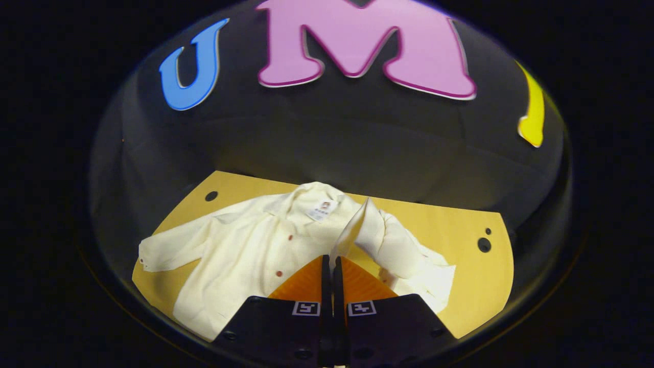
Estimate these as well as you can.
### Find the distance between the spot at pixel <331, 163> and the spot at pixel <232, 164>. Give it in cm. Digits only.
31.9

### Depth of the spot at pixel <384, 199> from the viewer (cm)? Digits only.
42.3

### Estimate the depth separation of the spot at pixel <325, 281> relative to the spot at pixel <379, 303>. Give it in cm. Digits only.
3.1

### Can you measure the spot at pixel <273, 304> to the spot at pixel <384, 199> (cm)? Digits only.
40.4

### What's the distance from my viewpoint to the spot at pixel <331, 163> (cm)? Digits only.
38.4

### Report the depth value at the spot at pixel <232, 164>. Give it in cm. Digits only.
45.3

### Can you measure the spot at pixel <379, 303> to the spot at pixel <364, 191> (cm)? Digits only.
38.4

